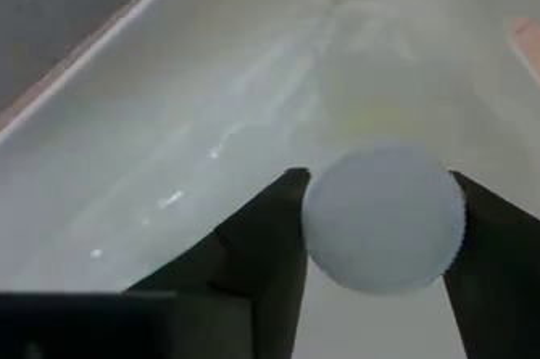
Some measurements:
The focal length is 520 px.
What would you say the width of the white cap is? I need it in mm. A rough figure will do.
26 millimeters
